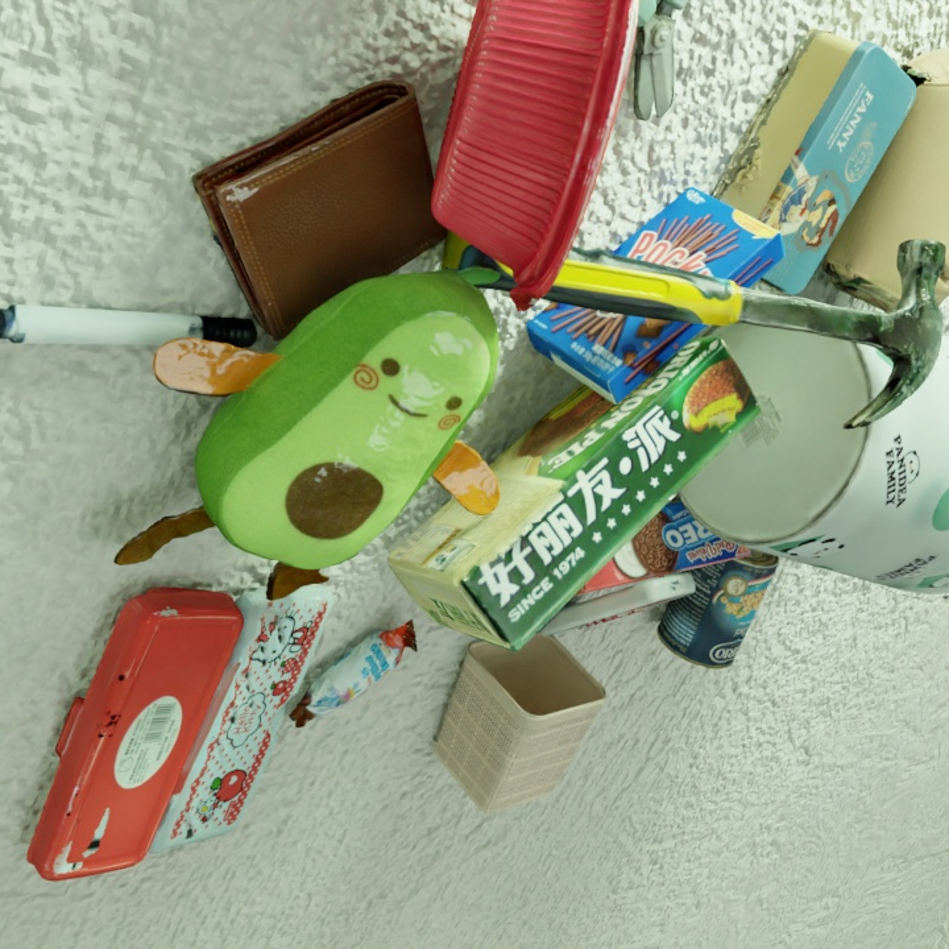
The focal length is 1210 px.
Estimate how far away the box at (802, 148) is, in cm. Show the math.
Edge pixels: (891, 56), (763, 277)
Actual size ≈ 17.8 cm
Size in pixels = √((891 - 763)² + (277 - 56)²) = 255 px
Depth = focal length × actual size / size in pixels = 1210 × 17.8 / 255 = 84.5 cm
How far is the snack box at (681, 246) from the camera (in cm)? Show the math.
Edge pixels: (561, 369), (746, 214)
Actual size ≈ 15.7 cm
Size in pixels = √((746 - 561)² + (369 - 214)²) = 241 px
Depth = focal length × actual size / size in pixels = 1210 × 15.7 / 241 = 78.8 cm
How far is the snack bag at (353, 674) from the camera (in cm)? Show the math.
Edge pixels: (292, 719), (414, 626)
Actual size ≈ 10.7 cm
Size in pixels = √((414 - 292)² + (719 - 626)²) = 153 px
Depth = focal length × actual size / size in pixels = 1210 × 10.7 / 153 = 84.6 cm
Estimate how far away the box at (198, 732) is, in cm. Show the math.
Edge pixels: (327, 586), (40, 876)
Actual size ≈ 25.4 cm
Size in pixels = √((327 - 40)² + (876 - 586)²) = 408 px
Depth = focal length × actual size / size in pixels = 1210 × 25.4 / 408 = 75.3 cm
